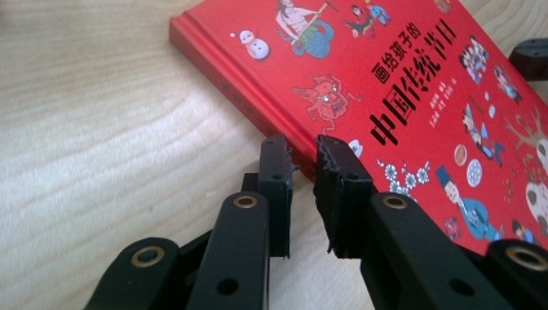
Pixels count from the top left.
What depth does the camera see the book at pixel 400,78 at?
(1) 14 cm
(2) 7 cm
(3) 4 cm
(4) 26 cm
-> 1
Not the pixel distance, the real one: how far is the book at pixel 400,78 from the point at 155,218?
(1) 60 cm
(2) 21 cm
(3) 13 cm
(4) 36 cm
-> 3
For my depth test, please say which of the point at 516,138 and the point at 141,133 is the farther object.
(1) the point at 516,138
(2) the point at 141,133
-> 1
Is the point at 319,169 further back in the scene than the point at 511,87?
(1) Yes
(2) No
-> 2
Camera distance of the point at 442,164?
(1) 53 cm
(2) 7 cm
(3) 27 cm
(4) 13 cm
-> 4
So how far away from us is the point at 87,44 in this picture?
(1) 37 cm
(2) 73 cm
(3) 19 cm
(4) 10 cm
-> 4
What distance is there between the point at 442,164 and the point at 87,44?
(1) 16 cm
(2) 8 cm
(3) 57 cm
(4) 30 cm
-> 1
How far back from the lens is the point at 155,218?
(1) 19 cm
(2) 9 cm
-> 2
